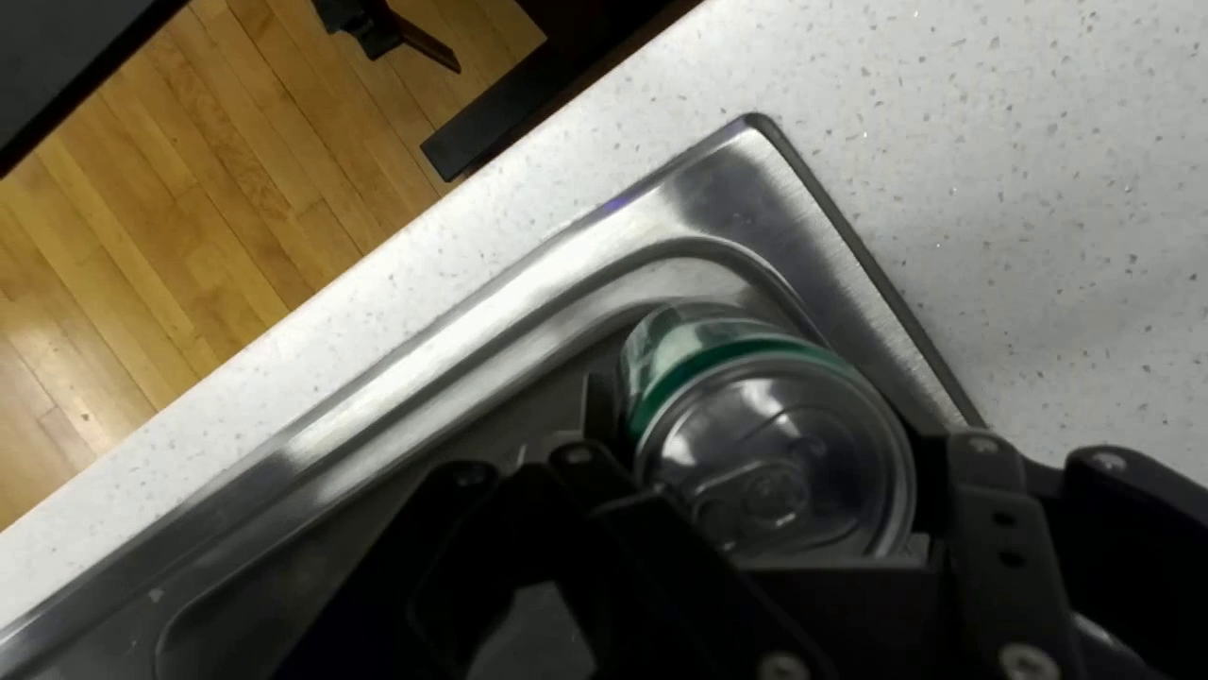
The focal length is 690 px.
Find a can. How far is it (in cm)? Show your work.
Pixel: (765, 433)
Edges: (626, 430), (903, 428)
Size in the image = sqrt((903 - 626)^2 + (430 - 428)^2) = 277 px
Actual size ≈ 5.5 cm
Depth = focal length * actual size / size in the image = 690 * 5.5 / 277 = 13.7 cm
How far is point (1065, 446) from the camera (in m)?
0.262
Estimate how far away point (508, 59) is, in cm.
105.7
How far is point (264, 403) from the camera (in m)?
0.274
